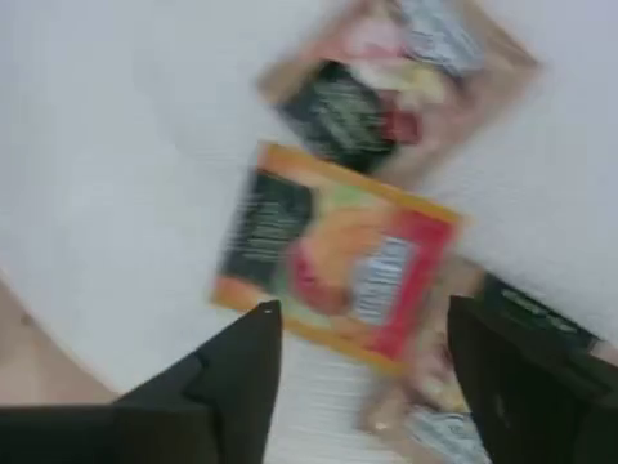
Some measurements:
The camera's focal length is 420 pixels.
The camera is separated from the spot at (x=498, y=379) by 7.7 cm.
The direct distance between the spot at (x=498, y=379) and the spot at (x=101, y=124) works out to 16.7 cm.
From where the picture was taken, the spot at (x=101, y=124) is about 17.0 cm away.
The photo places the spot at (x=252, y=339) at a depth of 7.9 cm.
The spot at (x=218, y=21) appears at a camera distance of 16.0 cm.
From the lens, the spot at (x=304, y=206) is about 15.5 cm away.
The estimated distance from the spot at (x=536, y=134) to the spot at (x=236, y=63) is 11.3 cm.
